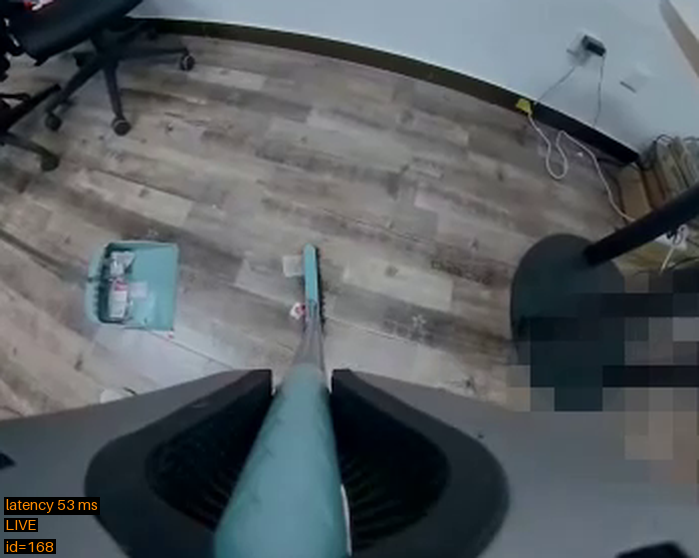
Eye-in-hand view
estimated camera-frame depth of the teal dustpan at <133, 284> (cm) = 73.2
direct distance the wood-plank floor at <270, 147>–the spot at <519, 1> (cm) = 96.0
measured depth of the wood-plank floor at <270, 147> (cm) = 89.9
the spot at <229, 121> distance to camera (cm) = 90.3
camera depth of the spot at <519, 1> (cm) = 65.6
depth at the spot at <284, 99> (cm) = 95.3
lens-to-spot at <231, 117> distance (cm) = 90.7
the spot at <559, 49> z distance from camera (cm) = 77.0
